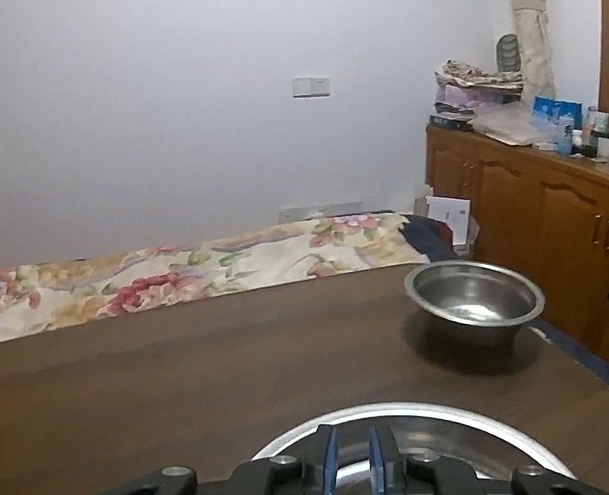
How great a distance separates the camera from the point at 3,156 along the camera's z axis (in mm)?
1778

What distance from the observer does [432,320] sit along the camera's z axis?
404 mm

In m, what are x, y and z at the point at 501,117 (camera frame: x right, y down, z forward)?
(0.784, -0.554, 1.834)

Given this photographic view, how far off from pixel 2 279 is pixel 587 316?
1.808m

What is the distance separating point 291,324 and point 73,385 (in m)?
0.210

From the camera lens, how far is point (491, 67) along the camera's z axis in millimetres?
2273

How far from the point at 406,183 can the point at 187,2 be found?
1.343 meters

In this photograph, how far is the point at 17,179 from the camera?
1828mm

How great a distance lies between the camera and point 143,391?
0.364 meters

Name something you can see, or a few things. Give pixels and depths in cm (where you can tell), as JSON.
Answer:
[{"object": "dark wooden table", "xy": [121, 381], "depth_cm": 37.8}, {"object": "wooden cabinet", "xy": [579, 224], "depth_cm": 141.8}, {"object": "small steel bowl", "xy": [474, 305]}, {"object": "flowered cover", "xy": [155, 275], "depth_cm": 124.4}]

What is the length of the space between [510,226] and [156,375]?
5.536 feet

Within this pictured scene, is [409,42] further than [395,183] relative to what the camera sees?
No

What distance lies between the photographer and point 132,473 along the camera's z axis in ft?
0.923

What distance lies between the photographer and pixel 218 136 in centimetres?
204.7

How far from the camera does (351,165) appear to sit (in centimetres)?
225.5

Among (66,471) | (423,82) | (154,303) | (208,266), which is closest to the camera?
(66,471)

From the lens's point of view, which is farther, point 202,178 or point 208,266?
point 202,178

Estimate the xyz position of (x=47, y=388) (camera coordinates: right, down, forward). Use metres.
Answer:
(-0.227, 0.113, 0.369)
